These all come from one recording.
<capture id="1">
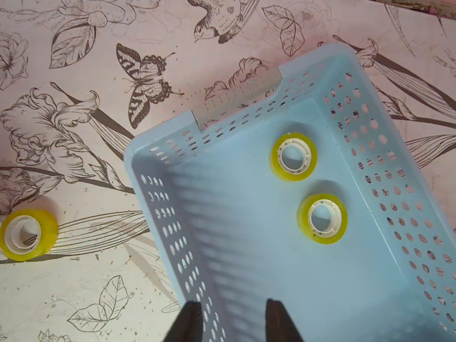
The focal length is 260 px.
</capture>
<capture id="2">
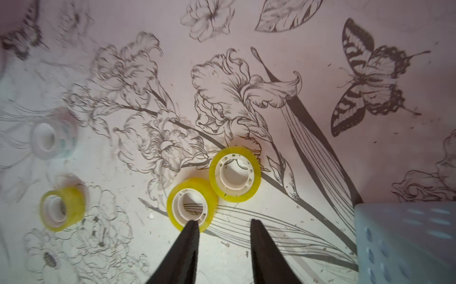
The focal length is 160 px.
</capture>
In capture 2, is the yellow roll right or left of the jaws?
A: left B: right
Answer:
A
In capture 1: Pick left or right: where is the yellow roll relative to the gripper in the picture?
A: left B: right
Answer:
A
